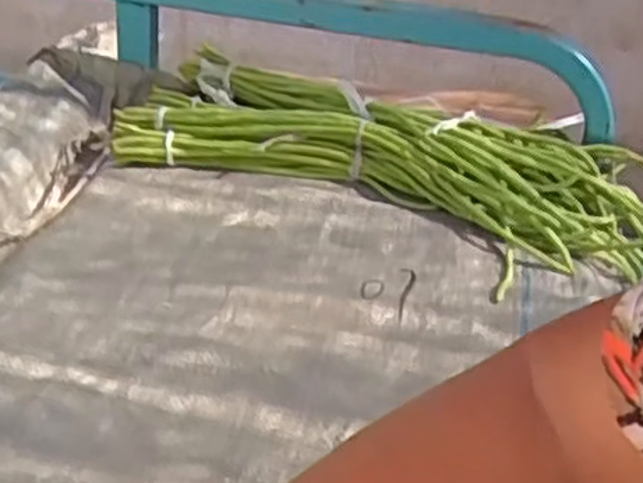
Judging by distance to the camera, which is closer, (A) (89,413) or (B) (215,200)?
(A) (89,413)

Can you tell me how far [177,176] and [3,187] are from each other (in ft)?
0.512

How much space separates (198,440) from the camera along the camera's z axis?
20.54 inches

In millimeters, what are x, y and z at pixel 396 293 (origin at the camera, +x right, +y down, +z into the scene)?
(59, 41, 672)

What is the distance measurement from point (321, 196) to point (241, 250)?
11.4cm

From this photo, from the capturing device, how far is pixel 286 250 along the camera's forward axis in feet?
2.341

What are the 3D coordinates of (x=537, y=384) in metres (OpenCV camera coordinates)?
(0.089, 0.059, 0.358)

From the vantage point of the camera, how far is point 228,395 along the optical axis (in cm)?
55.8

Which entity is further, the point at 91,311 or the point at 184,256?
the point at 184,256

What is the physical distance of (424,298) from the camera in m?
0.668

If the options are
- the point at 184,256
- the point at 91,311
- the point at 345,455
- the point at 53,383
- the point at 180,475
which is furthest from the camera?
the point at 184,256

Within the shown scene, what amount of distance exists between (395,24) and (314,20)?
92mm

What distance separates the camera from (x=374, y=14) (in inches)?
33.92

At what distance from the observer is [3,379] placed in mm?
553

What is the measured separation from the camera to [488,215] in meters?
0.758

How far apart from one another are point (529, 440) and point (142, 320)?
0.345m

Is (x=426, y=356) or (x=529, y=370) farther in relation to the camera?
(x=426, y=356)

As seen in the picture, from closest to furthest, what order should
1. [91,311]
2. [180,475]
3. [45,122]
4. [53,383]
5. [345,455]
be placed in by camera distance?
[345,455]
[180,475]
[53,383]
[91,311]
[45,122]

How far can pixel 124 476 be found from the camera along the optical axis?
0.485 metres

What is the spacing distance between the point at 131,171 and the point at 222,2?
21.8cm

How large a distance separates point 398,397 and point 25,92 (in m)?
0.546

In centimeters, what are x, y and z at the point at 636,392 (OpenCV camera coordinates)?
(11.5, 5.5, 31.8)

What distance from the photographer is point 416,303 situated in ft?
2.167
